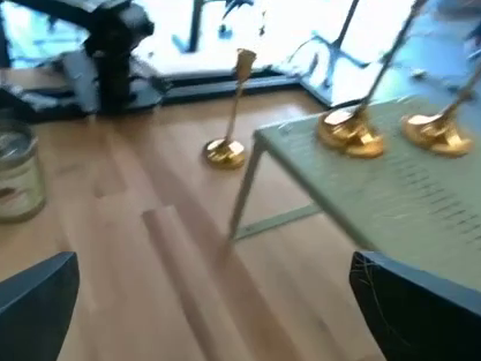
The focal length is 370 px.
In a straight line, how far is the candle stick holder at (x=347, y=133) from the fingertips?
28.4 centimetres
